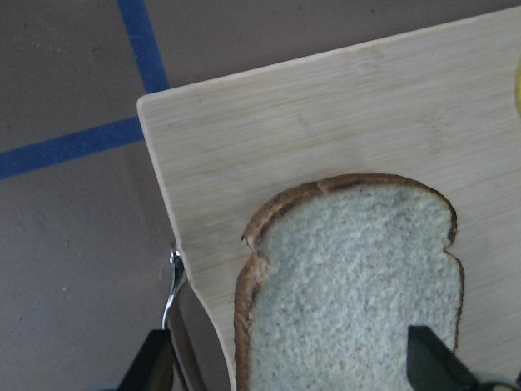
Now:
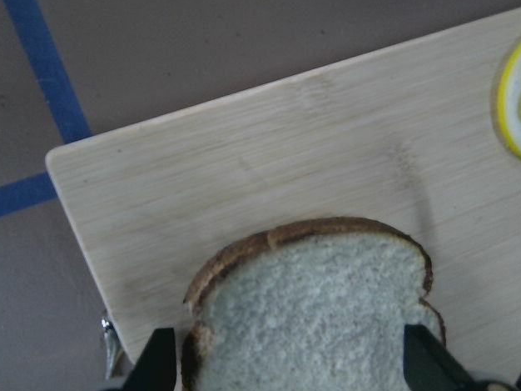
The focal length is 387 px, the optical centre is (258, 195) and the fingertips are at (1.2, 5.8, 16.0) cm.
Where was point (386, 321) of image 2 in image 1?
[414, 265]
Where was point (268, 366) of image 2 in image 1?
[312, 297]
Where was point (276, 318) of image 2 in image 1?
[321, 255]
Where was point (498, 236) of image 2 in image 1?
[513, 202]
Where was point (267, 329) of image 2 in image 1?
[314, 265]
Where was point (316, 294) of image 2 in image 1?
[357, 237]
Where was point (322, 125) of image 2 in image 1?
[370, 91]
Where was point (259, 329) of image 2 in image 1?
[307, 264]
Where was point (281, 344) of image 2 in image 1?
[324, 279]
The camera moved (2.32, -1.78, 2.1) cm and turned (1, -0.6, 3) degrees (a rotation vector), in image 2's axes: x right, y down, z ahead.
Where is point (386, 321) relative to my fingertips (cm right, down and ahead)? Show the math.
Same point in image 1: (414, 265)
Lens distortion: small
Without the rotation = (414, 265) rotated by (-1, 0.6, -3) degrees = (423, 264)
Parallax in y = 264 - 321 = -57 px
Pixels from centre = 264 - 195 = 69 px
Depth = (focal length * move down - pixels from centre * move ahead) / parallax = (387 * (-1.78) - 69 * 2.1) / (-57) = (-688.86 - 144.9) / (-57) = -833.76 / (-57) = 14.6 cm
Right of the camera = (x - centre x) * depth / focal length = (386 - 258) * 14.6 / 387 = 4.8 cm
Down from the camera = (y - centre y) * depth / focal length = (321 - 195) * 14.6 / 387 = 4.8 cm
Offset = (right, down, depth) - fingertips = (4.8, 4.8, 14.6) - (1.2, 5.8, 16.0) = (3.6, -1.0, -1.4) cm
Would the fingertips close on that exact spot? maybe
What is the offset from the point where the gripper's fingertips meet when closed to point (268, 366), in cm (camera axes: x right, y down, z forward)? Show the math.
Same point in image 1: (312, 297)
Lens distortion: small
Without the rotation = (312, 297) rotated by (-1, 0.6, -3) degrees = (322, 301)
Parallax in y = 301 - 366 = -65 px
Pixels from centre = 301 - 195 = 106 px
Depth = (focal length * move down - pixels from centre * move ahead) / parallax = (387 * (-1.78) - 106 * 2.1) / (-65) = (-688.86 - 222.6) / (-65) = -911.46 / (-65) = 14.0 cm
Right of the camera = (x - centre x) * depth / focal length = (268 - 258) * 14.0 / 387 = 0.4 cm
Down from the camera = (y - centre y) * depth / focal length = (366 - 195) * 14.0 / 387 = 6.2 cm
Offset = (right, down, depth) - fingertips = (0.4, 6.2, 14.0) - (1.2, 5.8, 16.0) = (-0.8, 0.4, -2.0) cm
Would the fingertips close on that exact spot? yes
